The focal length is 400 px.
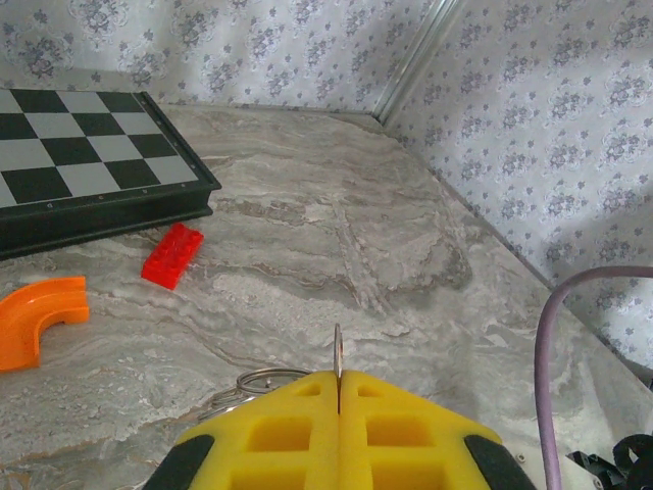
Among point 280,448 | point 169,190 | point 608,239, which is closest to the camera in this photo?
point 280,448

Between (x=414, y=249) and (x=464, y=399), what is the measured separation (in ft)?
0.741

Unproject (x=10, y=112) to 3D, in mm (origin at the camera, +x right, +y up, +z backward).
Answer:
(-301, 125, -372)

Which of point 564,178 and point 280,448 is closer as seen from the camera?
point 280,448

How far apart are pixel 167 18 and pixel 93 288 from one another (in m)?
0.375

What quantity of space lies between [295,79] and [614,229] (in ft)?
2.004

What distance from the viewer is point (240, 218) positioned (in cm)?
47.1

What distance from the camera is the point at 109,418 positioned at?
0.903 ft

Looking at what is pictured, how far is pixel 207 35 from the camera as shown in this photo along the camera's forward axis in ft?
1.836

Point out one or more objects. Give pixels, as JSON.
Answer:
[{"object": "keyring", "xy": [338, 352]}]

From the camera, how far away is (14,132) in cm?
35.8

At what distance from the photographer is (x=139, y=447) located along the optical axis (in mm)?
271

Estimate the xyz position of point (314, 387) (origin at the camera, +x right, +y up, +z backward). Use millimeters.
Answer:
(-3, -29, -82)

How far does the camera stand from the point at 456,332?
1.642 ft

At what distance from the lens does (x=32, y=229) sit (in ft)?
1.044

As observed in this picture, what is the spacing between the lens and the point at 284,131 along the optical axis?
66.1 centimetres

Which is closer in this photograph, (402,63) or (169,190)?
(169,190)

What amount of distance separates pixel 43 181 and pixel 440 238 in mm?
521
